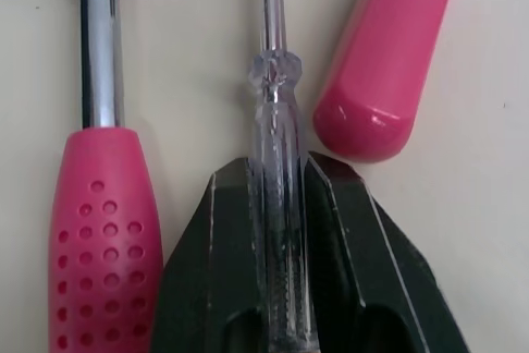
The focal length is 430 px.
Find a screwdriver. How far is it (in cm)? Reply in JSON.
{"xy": [279, 159], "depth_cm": 9.0}
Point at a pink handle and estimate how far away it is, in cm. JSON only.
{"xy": [368, 102], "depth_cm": 8.6}
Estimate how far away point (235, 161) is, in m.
0.091
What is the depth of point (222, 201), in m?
0.074
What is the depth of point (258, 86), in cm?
9.5
